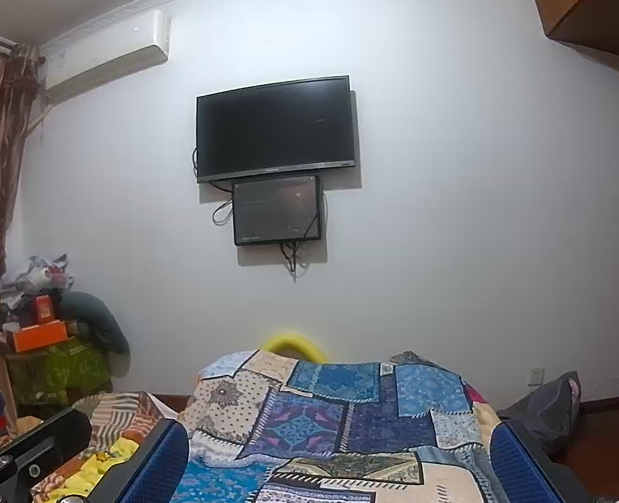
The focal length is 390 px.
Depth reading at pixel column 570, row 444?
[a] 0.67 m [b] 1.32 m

[b] 1.32 m

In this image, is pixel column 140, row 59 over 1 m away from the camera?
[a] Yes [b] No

[a] Yes

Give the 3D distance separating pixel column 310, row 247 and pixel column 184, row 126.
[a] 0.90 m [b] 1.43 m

[a] 0.90 m

